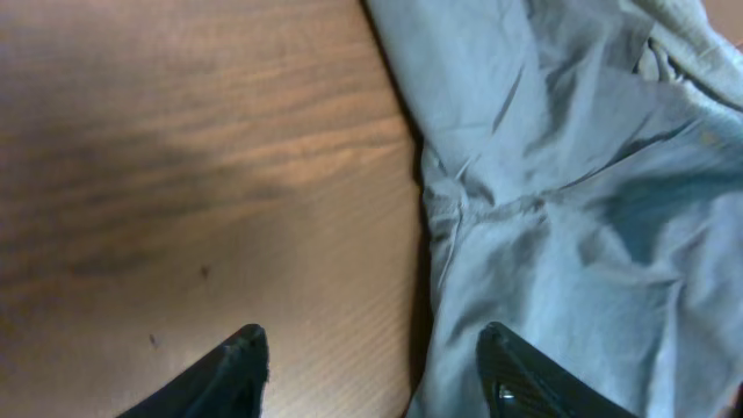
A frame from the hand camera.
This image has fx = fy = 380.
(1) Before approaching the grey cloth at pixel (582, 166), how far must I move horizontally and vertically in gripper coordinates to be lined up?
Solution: 7.4 inches to the right, 1.7 inches down
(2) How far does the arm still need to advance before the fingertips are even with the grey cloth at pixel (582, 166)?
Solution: about 9.9 inches
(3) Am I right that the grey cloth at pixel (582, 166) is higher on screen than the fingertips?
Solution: yes
